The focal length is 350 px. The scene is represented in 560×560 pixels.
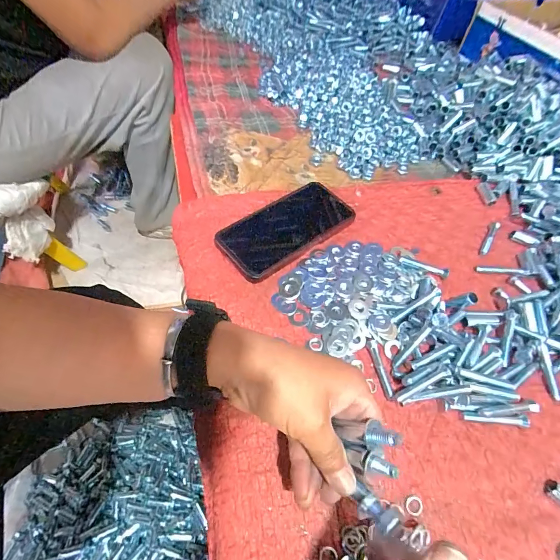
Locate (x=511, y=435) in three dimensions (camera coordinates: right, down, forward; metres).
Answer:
(0.205, 0.139, 0.318)

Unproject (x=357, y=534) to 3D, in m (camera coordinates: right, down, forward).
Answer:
(0.058, 0.195, 0.260)

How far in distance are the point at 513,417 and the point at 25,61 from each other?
81.0 centimetres

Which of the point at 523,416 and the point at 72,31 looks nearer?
the point at 523,416

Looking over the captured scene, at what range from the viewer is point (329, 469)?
0.721ft

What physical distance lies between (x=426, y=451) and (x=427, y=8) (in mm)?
1007

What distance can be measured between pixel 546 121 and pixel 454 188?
183 millimetres

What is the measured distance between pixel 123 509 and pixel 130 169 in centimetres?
67.2

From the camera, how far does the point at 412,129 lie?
1.831ft

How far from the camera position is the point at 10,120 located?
0.554 meters

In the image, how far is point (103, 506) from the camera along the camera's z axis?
55.8 cm

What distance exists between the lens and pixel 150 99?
0.628 meters

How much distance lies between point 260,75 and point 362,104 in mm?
213

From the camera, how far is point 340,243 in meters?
0.421

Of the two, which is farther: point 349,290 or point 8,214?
point 8,214

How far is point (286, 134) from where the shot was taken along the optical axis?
54.2cm

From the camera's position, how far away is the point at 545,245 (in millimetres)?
445

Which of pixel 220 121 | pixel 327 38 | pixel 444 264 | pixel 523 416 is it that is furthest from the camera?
pixel 327 38

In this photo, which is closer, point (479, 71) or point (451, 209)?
point (451, 209)

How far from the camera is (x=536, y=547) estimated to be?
0.277 m

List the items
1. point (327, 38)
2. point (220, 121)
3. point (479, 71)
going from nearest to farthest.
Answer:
point (220, 121) < point (479, 71) < point (327, 38)

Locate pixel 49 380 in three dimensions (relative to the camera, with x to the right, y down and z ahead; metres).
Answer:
(-0.161, 0.070, 0.229)

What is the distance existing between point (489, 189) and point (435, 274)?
0.188 m
